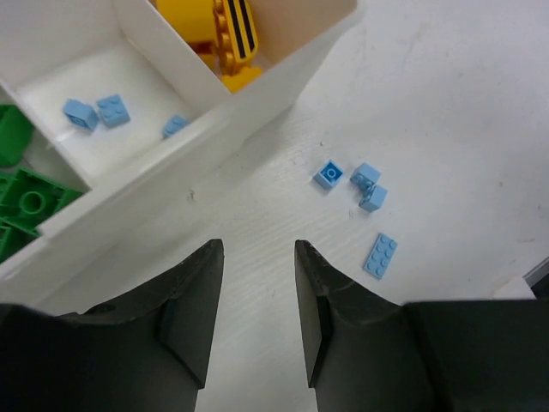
Between pixel (120,231) and pixel (405,12), what's closest to the camera?
Answer:
Closer: pixel (120,231)
If I'm looking through this camera, how far away is the table at (445,103) in centimetres?
Answer:
The depth is 30.2 cm.
What's the distance from my viewpoint to pixel (425,13) in centimetres?
Answer:
It's roughly 32.4 cm from the lens.
What is the depth value of pixel (277,392) in centimetres?
Answer:
Depth: 21.5 cm.
what depth is pixel (342,172) at
[centimetres]
Answer:
Pixel (342,172) sits about 25.1 cm away.
